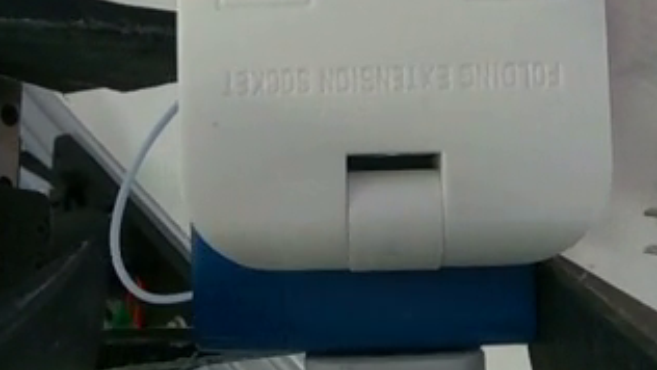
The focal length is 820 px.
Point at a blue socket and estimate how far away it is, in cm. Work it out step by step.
Pixel: (366, 306)
Edge pixels: (194, 291), (534, 305)
Size in pixels = sqrt((534 - 194)**2 + (305 - 291)**2) = 340 px
Physical size ~ 5.7 cm
Distance = focal length * physical size / size in pixels = 820 * 5.7 / 340 = 13.7 cm
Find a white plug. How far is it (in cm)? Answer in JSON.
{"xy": [393, 102], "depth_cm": 12.1}
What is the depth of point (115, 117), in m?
0.554
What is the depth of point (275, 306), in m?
0.137
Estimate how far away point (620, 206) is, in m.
0.285
